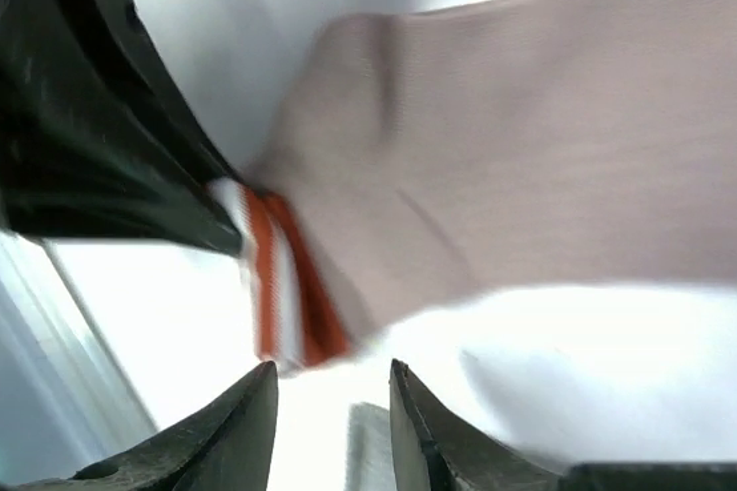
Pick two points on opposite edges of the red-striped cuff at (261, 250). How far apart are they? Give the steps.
True size ~ 7.5 cm
Endpoints: (230, 180), (312, 367)
Apparent size = sqrt((312 - 230)**2 + (367 - 180)**2) = 204 px
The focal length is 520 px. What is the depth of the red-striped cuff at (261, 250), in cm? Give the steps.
Distance from the camera = focal length * true size / apparent size = 520 * 7.5 / 204 = 19.1 cm
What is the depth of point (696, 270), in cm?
14.1
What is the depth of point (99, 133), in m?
0.138
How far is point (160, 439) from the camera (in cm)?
9.2
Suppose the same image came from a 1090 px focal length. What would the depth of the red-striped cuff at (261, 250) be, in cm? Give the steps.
Distance from the camera = focal length * true size / apparent size = 1090 * 7.5 / 204 = 40.1 cm
